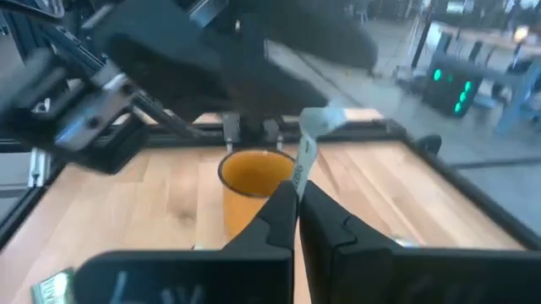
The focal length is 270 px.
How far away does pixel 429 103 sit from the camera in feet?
11.754

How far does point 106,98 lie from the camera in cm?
13.4

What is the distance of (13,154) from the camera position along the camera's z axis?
50.1cm

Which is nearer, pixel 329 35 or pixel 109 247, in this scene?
pixel 329 35

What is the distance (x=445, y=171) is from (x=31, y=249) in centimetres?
69.7

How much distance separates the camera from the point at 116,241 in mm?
365

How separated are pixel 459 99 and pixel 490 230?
135.54 inches

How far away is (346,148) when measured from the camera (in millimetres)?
629

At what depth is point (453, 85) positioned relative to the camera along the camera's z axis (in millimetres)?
3257

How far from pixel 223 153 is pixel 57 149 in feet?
1.461

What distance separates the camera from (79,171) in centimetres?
48.3

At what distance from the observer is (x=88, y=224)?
1.268 feet

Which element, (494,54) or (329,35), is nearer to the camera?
(329,35)

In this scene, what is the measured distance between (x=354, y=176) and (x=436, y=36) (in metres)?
4.031

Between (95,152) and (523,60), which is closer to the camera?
(95,152)

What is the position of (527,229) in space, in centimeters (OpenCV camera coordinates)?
(39.4, 11.8, 41.7)

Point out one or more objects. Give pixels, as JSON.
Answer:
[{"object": "green-and-white Stevia sachet", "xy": [308, 150]}]

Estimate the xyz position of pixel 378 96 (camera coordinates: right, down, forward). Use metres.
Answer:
(1.452, -0.742, 3.682)
